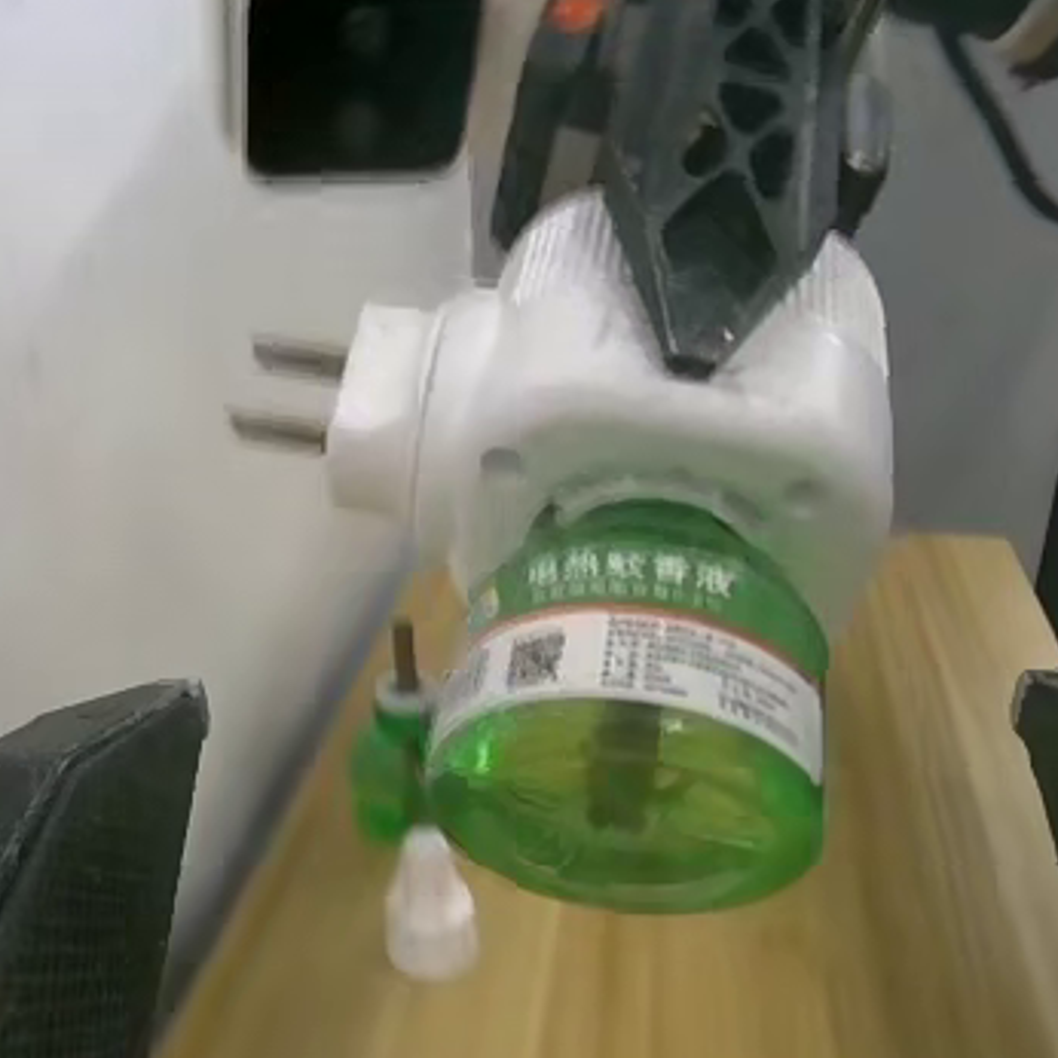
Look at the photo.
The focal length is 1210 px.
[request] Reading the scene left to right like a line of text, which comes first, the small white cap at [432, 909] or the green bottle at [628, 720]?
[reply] The small white cap.
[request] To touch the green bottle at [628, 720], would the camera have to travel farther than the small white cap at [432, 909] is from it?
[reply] No.
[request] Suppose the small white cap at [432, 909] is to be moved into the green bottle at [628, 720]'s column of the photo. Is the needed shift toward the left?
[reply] No.
